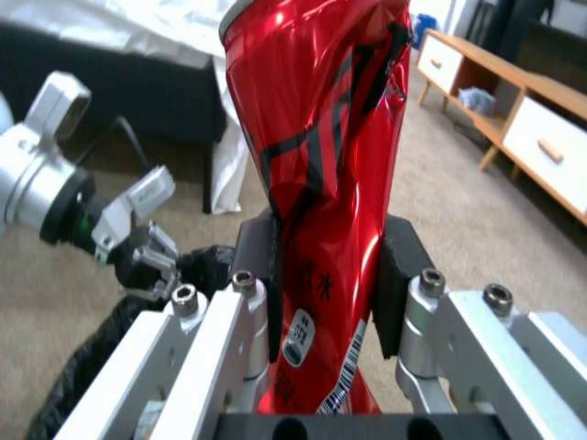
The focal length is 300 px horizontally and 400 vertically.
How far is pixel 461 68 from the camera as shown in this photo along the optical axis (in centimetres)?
178.4

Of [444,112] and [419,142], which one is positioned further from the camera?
[444,112]

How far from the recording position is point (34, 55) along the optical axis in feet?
2.165

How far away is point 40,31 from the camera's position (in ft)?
2.128

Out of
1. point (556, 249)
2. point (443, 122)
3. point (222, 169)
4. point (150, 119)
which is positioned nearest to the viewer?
point (150, 119)

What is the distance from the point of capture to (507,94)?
168.5 cm

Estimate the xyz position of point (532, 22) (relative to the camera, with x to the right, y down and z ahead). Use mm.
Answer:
(1384, -873, 1730)

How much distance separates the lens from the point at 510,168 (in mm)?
1703

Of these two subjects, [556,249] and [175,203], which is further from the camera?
[556,249]

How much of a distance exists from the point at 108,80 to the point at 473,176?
1.589m

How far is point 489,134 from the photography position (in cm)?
153.6

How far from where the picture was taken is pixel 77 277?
0.678 m

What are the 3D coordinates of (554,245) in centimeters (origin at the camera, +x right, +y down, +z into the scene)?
(107.5, 7.4, 122.6)

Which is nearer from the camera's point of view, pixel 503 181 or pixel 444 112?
pixel 503 181

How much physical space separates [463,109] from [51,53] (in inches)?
73.00

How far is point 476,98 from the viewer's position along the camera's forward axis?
1.695 m

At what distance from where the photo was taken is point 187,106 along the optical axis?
75.5cm

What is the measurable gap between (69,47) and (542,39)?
84.95 inches

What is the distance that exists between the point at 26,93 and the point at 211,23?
44.4cm

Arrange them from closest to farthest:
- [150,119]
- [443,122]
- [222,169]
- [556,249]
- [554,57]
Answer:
[150,119]
[222,169]
[556,249]
[554,57]
[443,122]

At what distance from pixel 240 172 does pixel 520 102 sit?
1374mm

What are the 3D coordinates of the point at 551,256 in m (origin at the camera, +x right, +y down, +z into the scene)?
(1.015, 0.101, 1.171)

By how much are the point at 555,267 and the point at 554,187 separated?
10.20 inches
